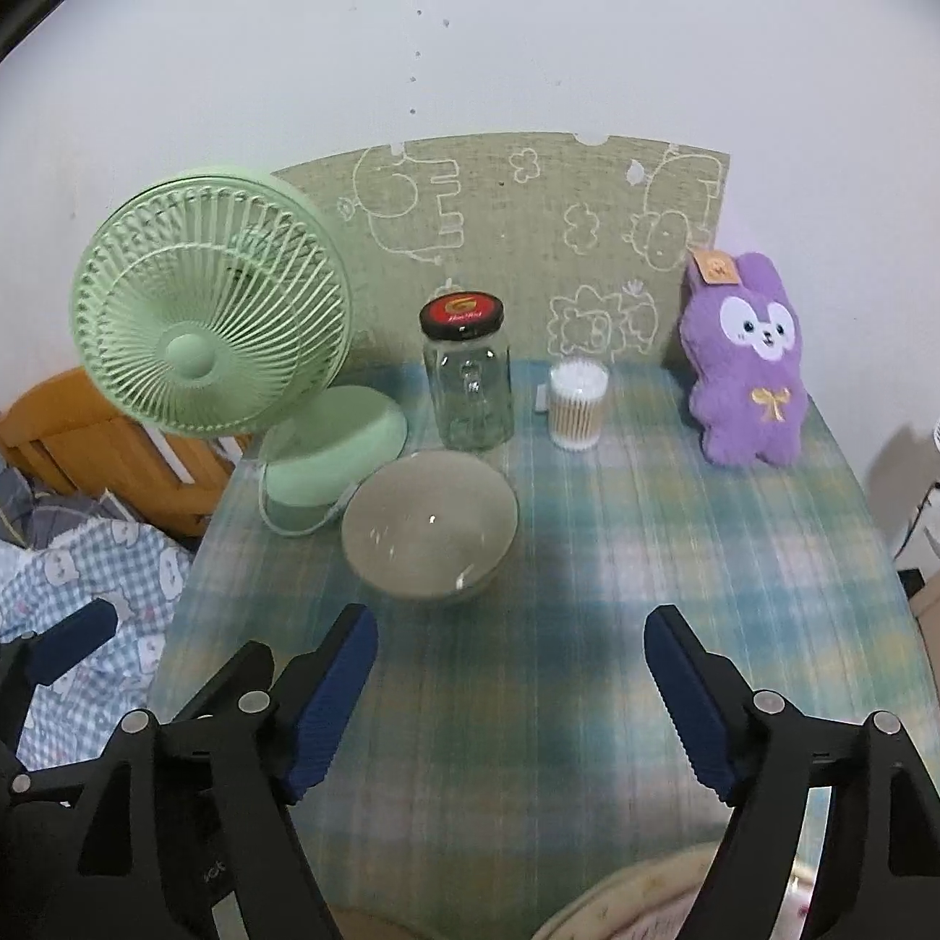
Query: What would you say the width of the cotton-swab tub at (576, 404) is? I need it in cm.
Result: 4.8 centimeters
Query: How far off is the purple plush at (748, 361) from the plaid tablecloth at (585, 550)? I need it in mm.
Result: 235 millimeters
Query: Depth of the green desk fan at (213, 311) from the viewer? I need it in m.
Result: 0.203 meters
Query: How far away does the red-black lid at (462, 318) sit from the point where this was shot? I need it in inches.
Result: 13.4 inches
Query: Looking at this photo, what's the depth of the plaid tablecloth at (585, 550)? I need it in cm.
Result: 36.1 centimeters
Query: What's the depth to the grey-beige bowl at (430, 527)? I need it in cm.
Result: 35.0 centimeters
